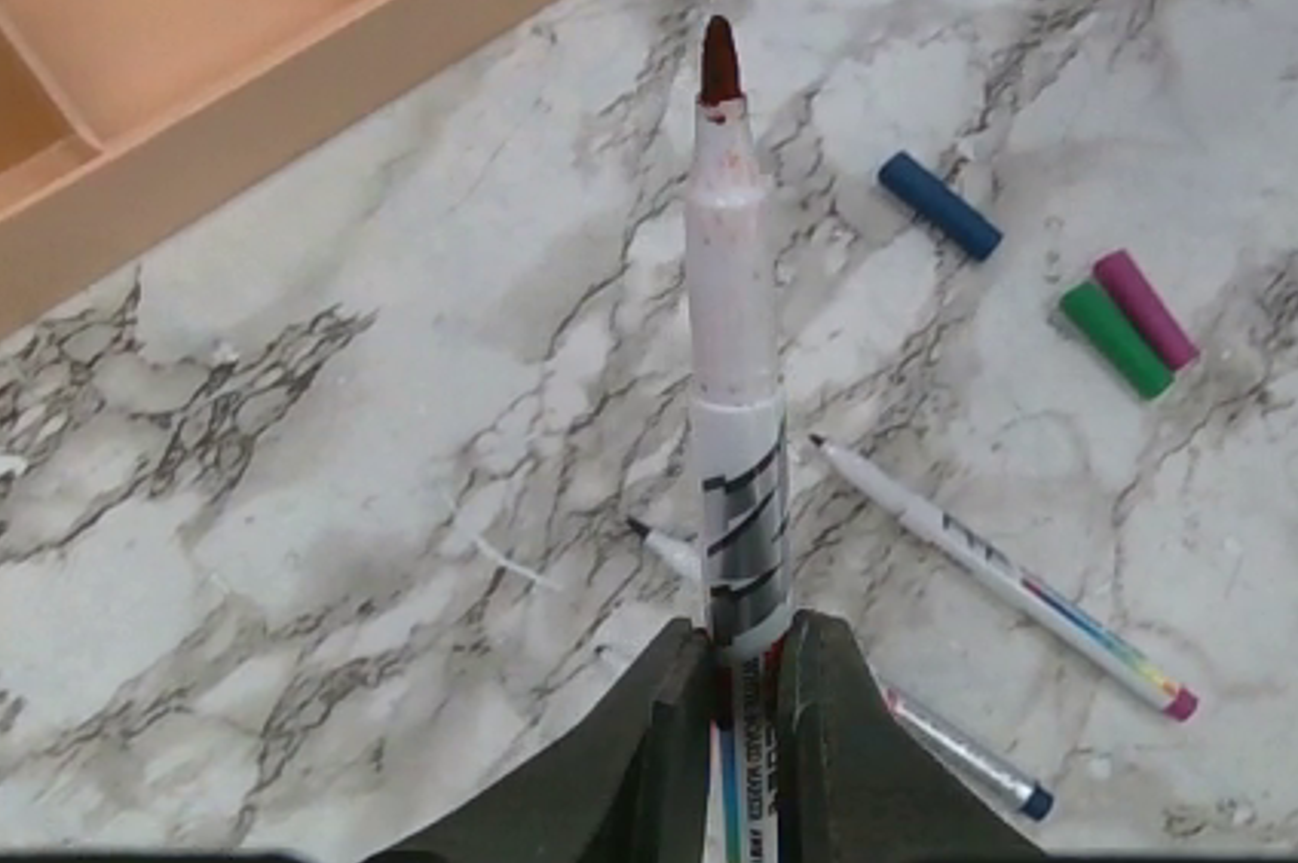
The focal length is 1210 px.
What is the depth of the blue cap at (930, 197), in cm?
36.2
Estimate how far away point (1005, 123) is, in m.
0.385
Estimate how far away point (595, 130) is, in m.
0.347
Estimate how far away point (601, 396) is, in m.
0.326
